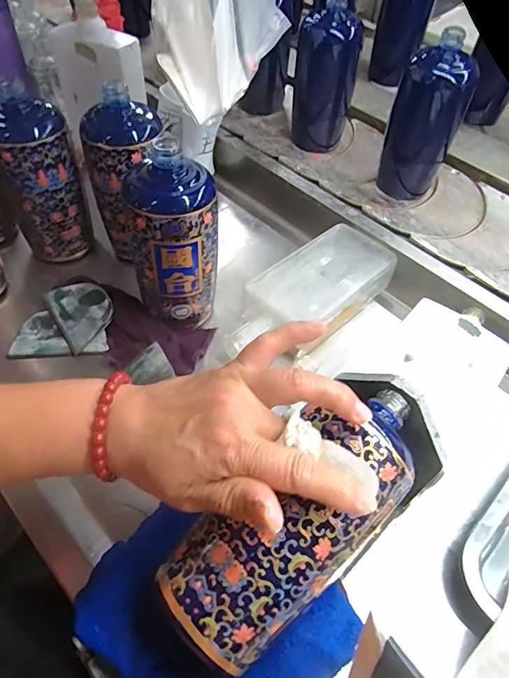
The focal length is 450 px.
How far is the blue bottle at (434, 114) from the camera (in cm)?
56.8
